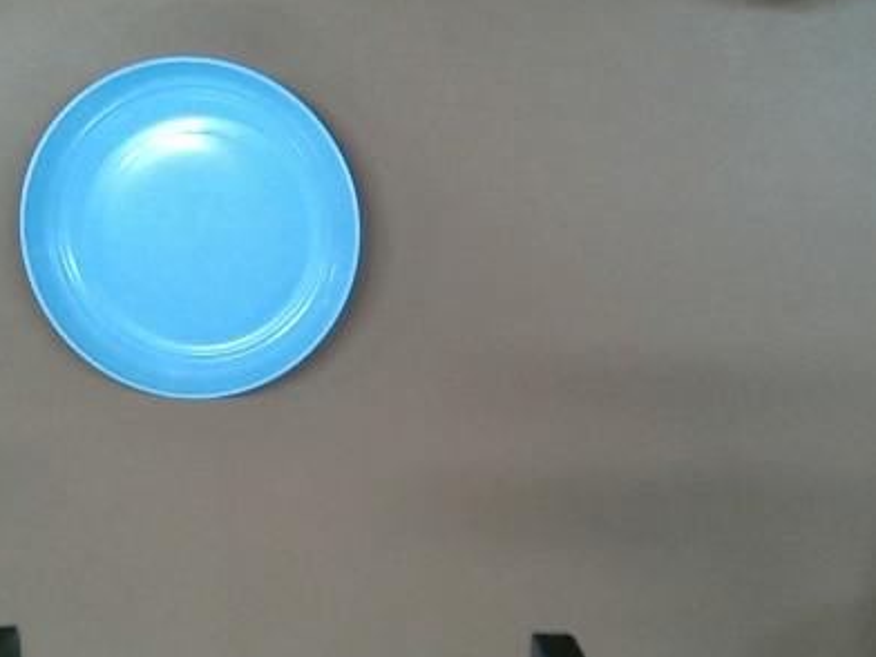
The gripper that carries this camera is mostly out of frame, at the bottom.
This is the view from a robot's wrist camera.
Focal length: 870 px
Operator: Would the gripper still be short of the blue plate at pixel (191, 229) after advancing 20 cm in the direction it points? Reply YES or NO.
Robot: YES
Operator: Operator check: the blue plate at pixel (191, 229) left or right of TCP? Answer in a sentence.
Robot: It's left for the blue plate at pixel (191, 229).
